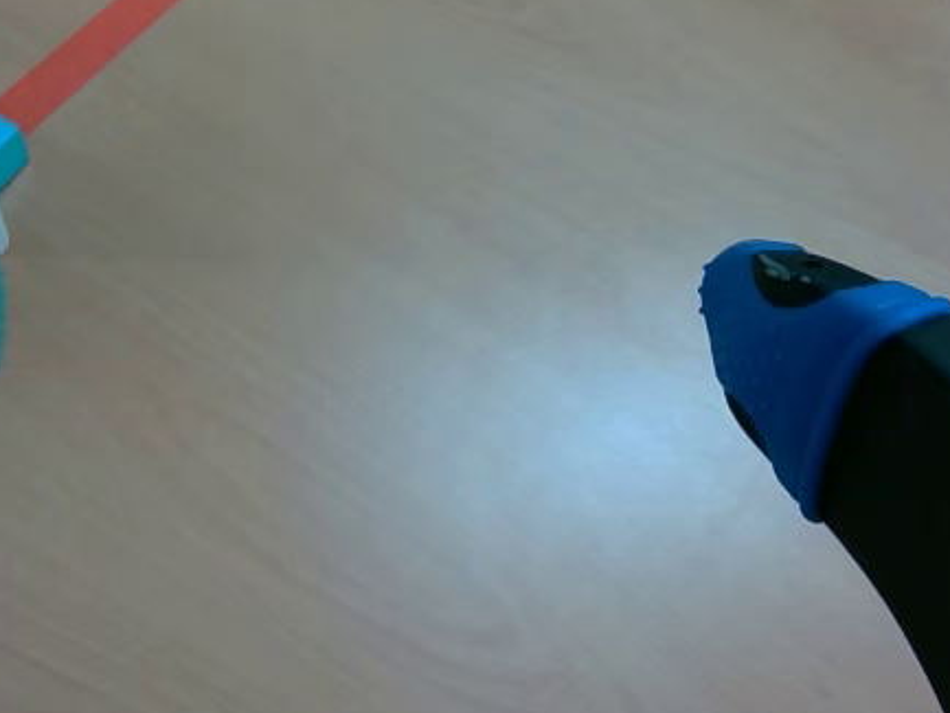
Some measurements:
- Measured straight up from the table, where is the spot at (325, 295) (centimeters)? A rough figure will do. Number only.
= 0
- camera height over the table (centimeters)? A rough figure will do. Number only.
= 29
